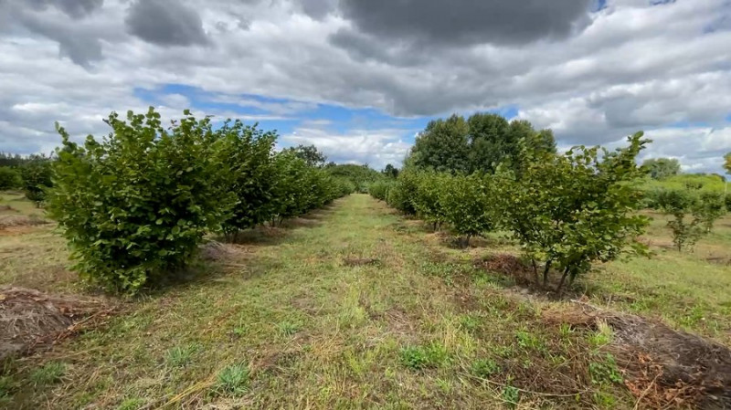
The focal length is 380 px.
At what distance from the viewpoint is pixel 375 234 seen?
12859 millimetres

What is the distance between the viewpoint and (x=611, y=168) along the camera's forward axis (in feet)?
16.5

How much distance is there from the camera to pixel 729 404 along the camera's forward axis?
2881 millimetres

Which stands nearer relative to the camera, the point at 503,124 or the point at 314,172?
the point at 314,172

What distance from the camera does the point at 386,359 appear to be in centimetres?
356

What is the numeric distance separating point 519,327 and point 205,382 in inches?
130

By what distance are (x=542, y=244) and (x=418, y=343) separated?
8.84 ft

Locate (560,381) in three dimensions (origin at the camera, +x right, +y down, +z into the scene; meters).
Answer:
(1.65, 1.50, 3.22)

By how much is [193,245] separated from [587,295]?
20.1ft

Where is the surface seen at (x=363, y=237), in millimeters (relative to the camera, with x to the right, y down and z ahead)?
(-70, 1015, 11711)

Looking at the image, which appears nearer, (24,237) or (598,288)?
(598,288)

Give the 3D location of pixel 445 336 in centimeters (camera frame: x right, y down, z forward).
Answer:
(85, 139, 402)

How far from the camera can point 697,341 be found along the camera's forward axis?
134 inches

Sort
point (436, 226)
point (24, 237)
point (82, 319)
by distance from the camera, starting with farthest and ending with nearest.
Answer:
point (436, 226) > point (24, 237) > point (82, 319)

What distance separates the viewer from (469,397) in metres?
3.02

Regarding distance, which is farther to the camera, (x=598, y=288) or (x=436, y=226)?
(x=436, y=226)

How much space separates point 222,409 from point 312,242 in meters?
8.01

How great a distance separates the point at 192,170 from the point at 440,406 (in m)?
4.79

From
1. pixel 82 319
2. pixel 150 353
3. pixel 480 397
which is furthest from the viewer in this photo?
pixel 82 319

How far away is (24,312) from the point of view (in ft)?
13.1

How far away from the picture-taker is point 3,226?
11.4 meters

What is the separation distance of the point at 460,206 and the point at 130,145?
751 centimetres

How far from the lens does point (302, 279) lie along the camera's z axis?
632 centimetres
